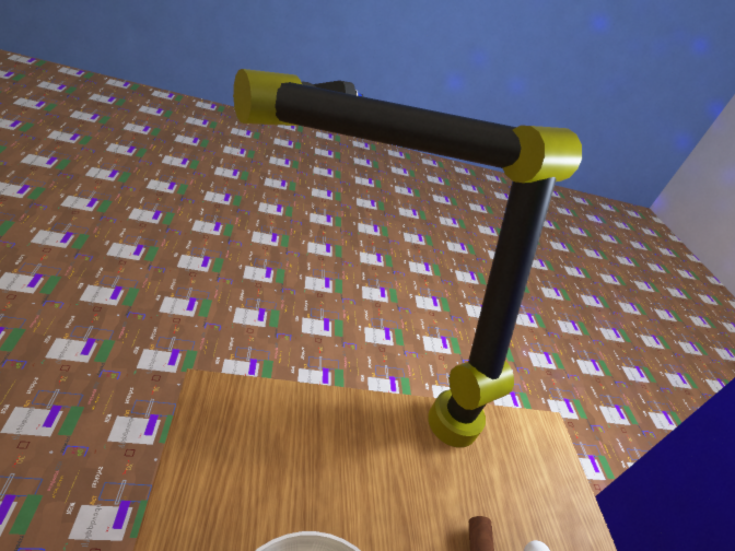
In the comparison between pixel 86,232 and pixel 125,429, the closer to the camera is pixel 125,429.
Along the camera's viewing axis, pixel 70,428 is 1100 millimeters out.
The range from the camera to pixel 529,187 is 455 millimeters.
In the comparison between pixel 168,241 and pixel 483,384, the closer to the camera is pixel 483,384.
